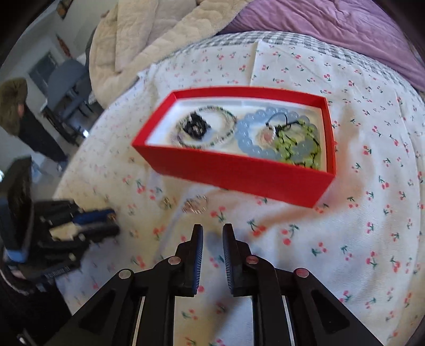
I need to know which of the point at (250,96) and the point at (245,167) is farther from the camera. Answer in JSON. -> {"estimate": "point at (250,96)"}
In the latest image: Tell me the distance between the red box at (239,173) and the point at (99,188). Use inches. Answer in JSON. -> {"estimate_in": 8.9}
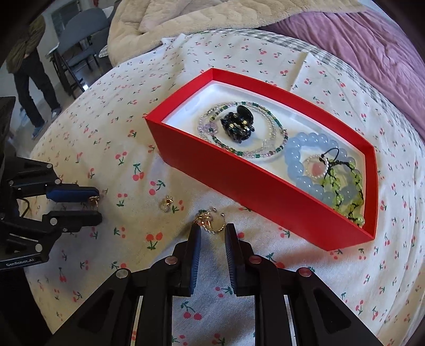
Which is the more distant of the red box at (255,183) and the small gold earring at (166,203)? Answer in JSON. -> {"estimate": "small gold earring"}
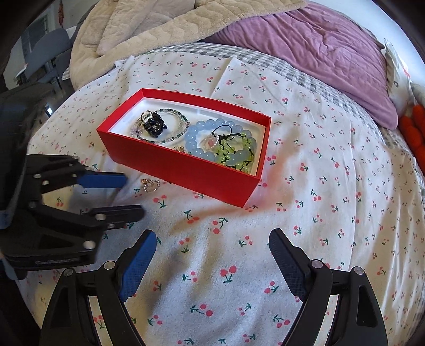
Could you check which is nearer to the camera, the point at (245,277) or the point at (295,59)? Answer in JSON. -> {"estimate": "point at (245,277)"}
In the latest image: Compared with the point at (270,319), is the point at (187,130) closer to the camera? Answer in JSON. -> {"estimate": false}
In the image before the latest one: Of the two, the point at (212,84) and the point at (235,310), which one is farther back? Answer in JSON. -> {"estimate": "point at (212,84)"}
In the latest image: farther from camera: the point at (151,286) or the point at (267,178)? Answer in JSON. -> {"estimate": "point at (267,178)"}
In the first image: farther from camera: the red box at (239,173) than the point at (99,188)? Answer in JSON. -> {"estimate": false}
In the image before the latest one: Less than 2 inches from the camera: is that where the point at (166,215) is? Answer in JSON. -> {"estimate": false}
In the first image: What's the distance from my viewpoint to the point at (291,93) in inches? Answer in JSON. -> {"estimate_in": 5.0}
